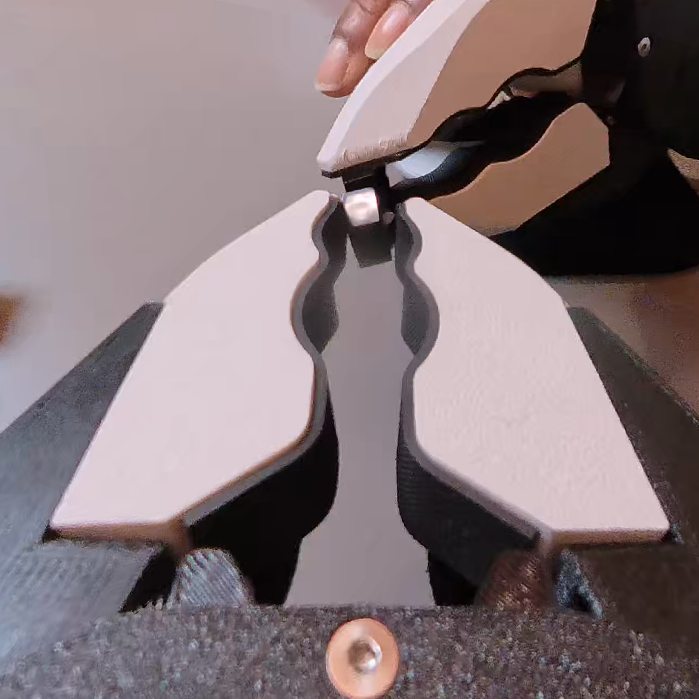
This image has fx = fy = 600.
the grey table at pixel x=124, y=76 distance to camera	34.0 cm.
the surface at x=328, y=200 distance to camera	11.9 cm.
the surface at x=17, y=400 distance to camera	22.6 cm.
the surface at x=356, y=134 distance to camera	13.5 cm.
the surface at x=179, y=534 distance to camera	6.7 cm.
